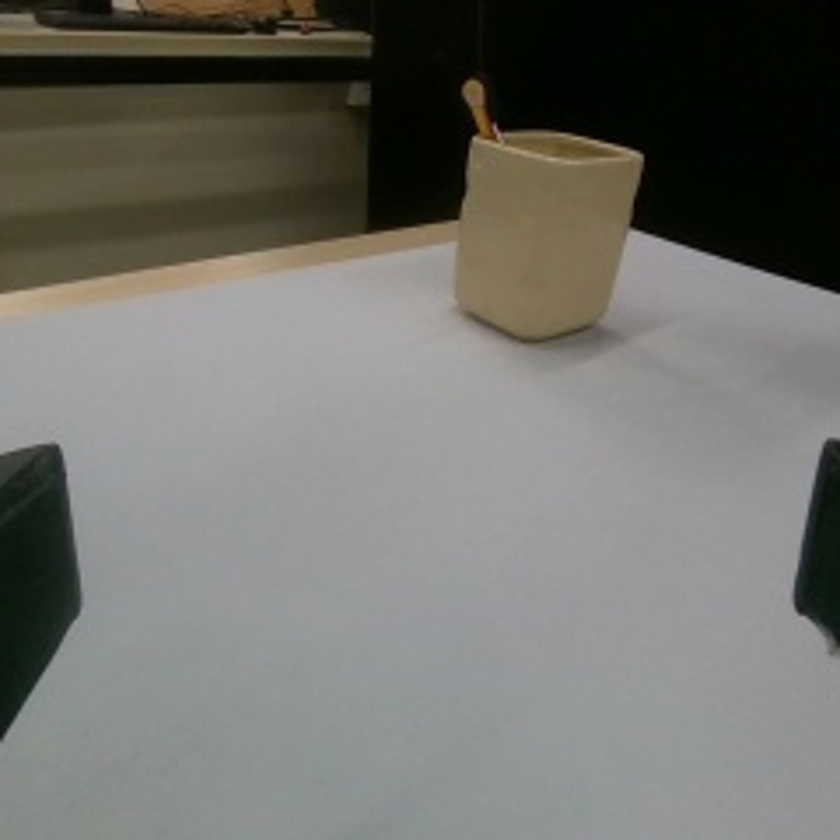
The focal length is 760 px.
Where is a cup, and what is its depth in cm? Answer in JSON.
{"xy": [554, 183], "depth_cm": 41.5}
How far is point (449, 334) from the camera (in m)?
0.471
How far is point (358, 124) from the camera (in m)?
1.895
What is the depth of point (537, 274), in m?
0.442
